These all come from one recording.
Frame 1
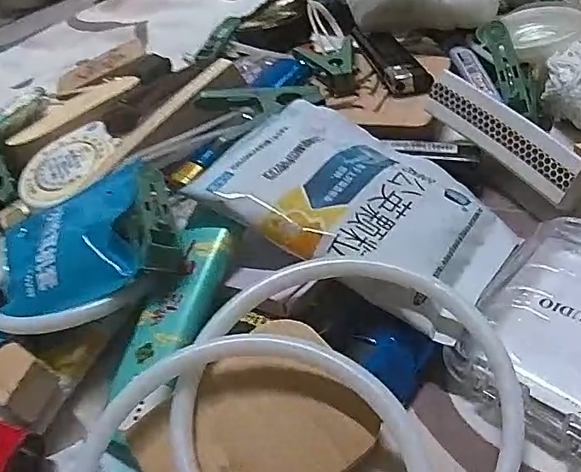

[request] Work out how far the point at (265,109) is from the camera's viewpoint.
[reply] 20.6 centimeters
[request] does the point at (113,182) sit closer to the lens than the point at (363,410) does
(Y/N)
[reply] N
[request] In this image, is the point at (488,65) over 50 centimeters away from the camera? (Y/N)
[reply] N
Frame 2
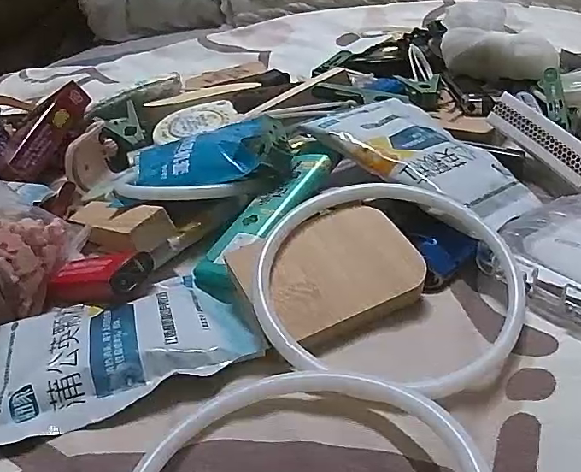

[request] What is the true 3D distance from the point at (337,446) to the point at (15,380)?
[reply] 10.1 centimeters
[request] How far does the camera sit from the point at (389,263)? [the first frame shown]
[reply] 13.5 centimeters
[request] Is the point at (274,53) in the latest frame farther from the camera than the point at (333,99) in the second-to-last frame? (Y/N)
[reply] Y
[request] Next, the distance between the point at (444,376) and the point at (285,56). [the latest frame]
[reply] 44.7 centimeters
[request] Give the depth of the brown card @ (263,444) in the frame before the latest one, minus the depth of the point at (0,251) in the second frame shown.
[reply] -6.3 centimeters
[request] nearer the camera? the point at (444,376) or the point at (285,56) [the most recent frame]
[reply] the point at (444,376)
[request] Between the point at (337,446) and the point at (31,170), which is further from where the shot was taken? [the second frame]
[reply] the point at (31,170)
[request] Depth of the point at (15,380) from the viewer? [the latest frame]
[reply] 14.2 centimeters
